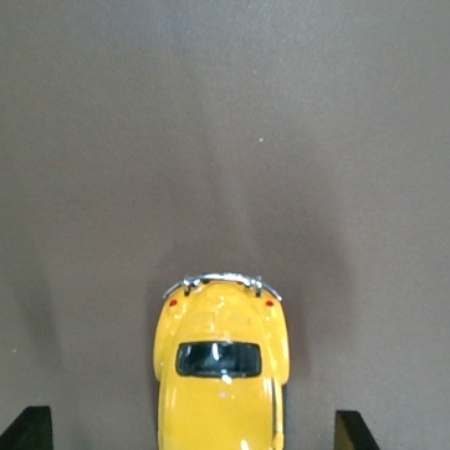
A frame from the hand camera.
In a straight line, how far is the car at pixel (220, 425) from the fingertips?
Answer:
0.019 meters.
